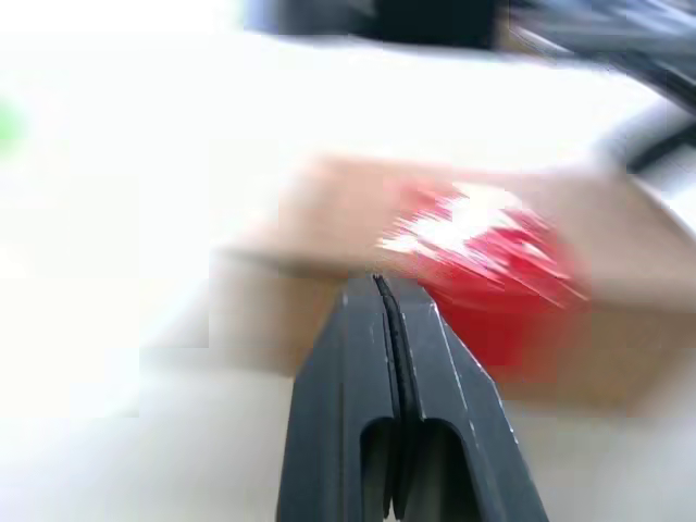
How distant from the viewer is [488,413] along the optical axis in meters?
0.059

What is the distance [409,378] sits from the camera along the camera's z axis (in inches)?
2.46

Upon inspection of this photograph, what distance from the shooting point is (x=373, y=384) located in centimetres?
6.1

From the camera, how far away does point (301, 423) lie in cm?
5.8

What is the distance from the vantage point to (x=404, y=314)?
0.235 feet
